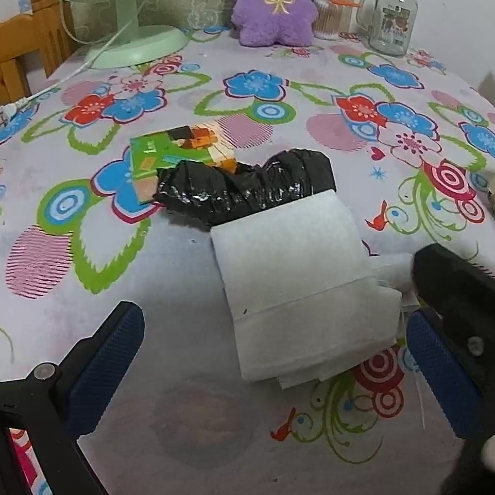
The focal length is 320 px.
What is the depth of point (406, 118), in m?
0.321
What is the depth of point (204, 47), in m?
0.436
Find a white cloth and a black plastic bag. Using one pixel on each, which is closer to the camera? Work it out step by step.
White cloth: pixel (311, 310), depth ≈ 13.3 cm
Black plastic bag: pixel (211, 194), depth ≈ 17.6 cm
Comparison: 13.3 < 17.6
Answer: white cloth
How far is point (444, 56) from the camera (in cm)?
63.9
